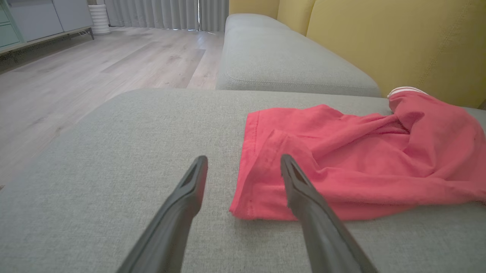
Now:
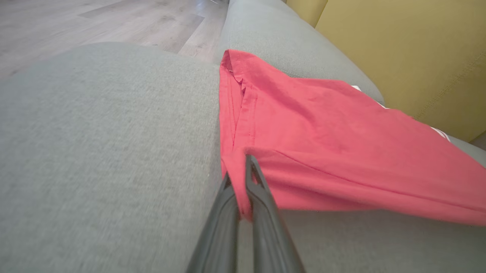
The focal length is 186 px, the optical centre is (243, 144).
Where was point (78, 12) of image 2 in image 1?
[100, 69]
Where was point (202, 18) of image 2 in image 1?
[203, 50]
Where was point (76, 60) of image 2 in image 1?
[113, 108]
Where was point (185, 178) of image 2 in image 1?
hidden
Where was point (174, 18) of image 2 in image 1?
[179, 56]
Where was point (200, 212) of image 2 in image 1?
[207, 186]
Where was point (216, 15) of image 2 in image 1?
[215, 44]
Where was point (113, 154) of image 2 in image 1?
[149, 161]
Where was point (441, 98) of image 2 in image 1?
[431, 72]
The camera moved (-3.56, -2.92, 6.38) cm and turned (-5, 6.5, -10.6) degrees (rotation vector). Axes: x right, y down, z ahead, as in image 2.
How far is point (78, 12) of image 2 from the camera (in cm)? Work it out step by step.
In image 1: (100, 69)
Lens distortion: too large to triangulate
Estimated depth ≈ 119.8 cm
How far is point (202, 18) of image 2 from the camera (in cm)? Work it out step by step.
In image 1: (203, 50)
Lens distortion: small
Corrected for the turn = (203, 50) rotated by (5, -6.5, 10.6) degrees = (199, 17)
Disparity in x = 199 - 202 = -3 px, too small to triangulate
Estimated depth ≈ 187.7 cm
